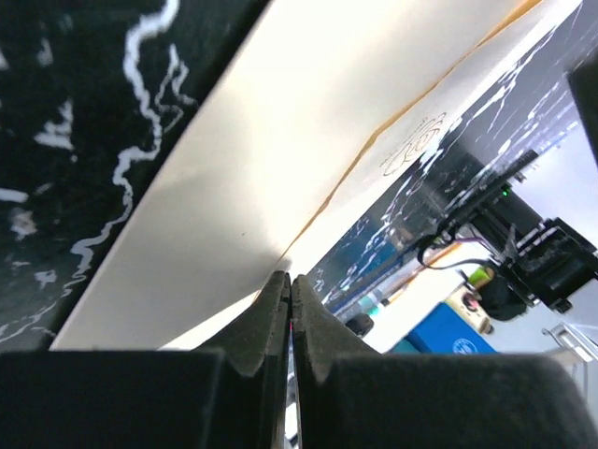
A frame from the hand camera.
whether the point at x=141, y=410 is farther from the viewer than the point at x=208, y=232
Answer: no
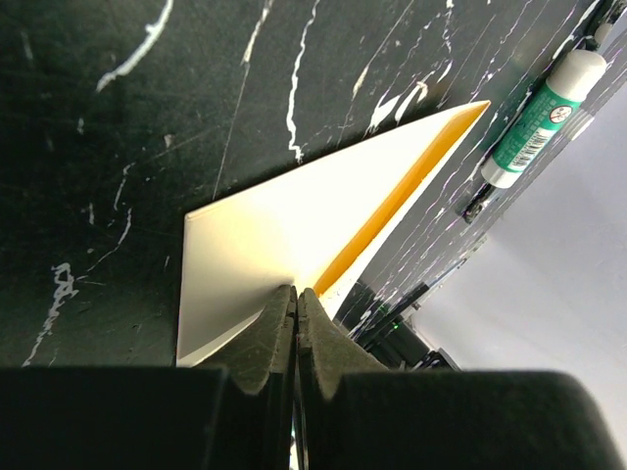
whether the point at x=239, y=318 is farther from the viewer than the point at x=430, y=342
Answer: no
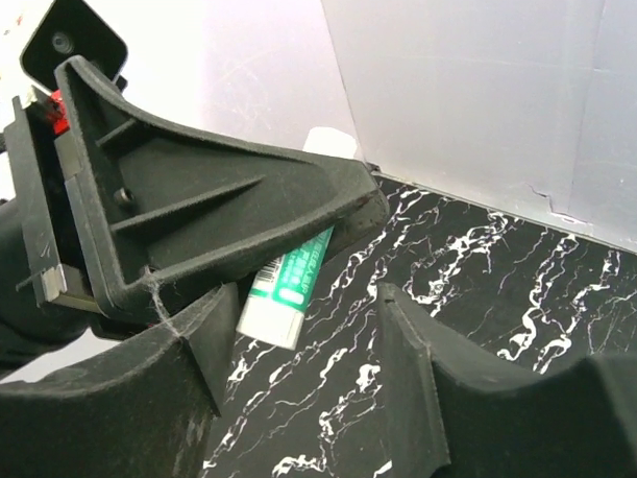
whether the point at x=109, y=459 is farther from the viewer than the point at x=127, y=216
Answer: no
